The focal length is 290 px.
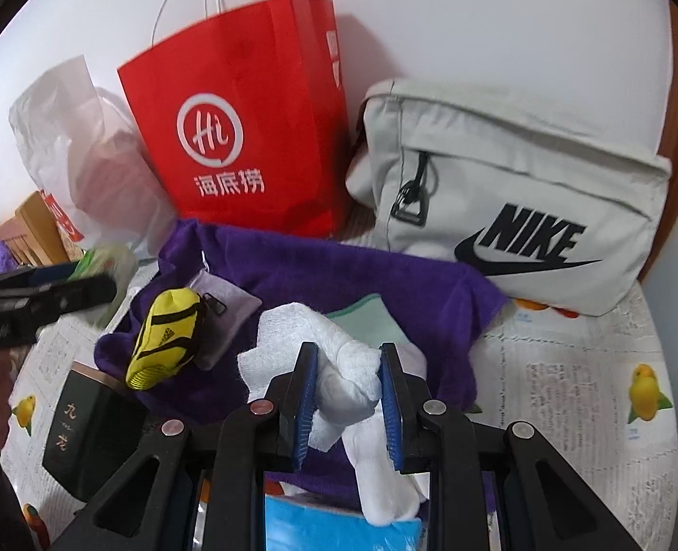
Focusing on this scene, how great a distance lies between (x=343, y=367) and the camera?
4.23 inches

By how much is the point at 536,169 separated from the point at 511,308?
0.444ft

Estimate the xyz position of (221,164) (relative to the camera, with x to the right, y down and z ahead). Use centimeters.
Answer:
(-12.7, -11.9, 28.4)

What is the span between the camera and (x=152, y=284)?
0.285m

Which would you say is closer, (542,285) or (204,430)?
(204,430)

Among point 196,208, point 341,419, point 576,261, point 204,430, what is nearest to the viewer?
point 204,430

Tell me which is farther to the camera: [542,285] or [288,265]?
[288,265]

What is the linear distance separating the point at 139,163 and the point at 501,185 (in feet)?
1.475

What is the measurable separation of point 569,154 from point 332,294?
258mm

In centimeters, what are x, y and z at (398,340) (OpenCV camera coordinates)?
(4.9, 5.4, 23.4)

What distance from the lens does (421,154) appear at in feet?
0.741

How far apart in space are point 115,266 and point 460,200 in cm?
25.5

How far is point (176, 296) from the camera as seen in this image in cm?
27.0

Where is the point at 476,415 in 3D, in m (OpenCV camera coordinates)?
(0.105, 0.108, 0.191)

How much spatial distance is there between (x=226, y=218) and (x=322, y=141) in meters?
0.159

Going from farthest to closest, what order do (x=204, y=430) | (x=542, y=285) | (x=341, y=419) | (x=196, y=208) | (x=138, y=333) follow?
(x=196, y=208)
(x=138, y=333)
(x=542, y=285)
(x=341, y=419)
(x=204, y=430)

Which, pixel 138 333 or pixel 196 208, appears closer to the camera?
pixel 138 333

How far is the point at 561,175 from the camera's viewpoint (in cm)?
18.2

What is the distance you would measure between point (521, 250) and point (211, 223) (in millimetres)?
336

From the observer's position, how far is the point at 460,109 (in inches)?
7.64

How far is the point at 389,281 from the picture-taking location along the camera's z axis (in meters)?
0.269

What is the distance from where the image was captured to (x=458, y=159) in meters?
0.209

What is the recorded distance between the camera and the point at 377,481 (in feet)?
0.393
